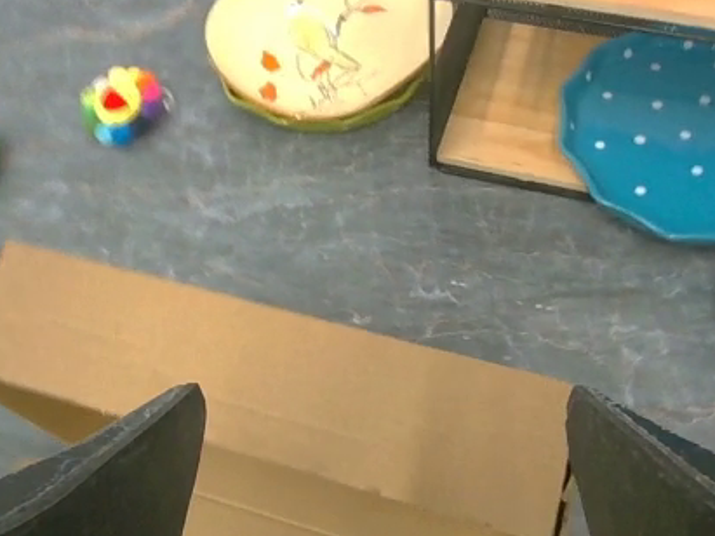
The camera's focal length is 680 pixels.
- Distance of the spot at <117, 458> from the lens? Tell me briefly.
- 104 millimeters from the camera.
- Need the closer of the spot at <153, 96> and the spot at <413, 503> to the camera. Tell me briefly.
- It looks like the spot at <413, 503> is nearer.
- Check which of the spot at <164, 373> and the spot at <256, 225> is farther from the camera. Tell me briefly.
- It would be the spot at <256, 225>.
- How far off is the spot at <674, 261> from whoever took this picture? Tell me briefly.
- Around 467 millimeters.
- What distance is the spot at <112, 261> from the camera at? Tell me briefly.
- It's about 509 millimeters away.
